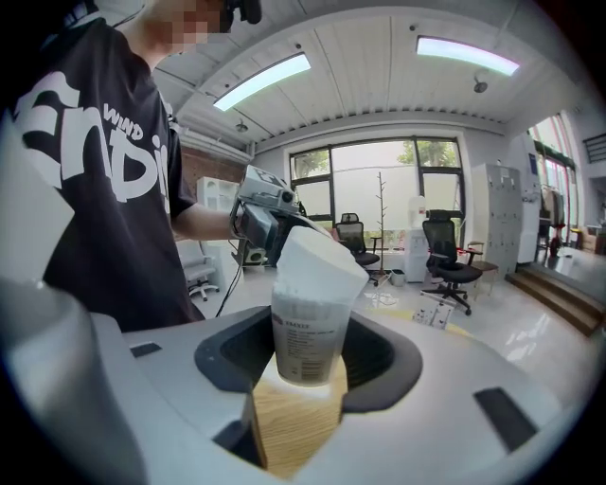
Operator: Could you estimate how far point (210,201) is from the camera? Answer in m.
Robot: About 2.28m.
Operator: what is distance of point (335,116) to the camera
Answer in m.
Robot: The depth is 2.13m.
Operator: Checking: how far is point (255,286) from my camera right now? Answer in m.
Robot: Estimated at 2.32m.
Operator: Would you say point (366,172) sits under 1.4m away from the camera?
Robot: no
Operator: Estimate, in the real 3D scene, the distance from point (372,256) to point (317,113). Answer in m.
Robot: Roughly 2.64m in a straight line.
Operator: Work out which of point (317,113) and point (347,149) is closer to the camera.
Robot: Closer: point (317,113)
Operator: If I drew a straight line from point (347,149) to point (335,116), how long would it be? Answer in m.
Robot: It comes to 0.72m.
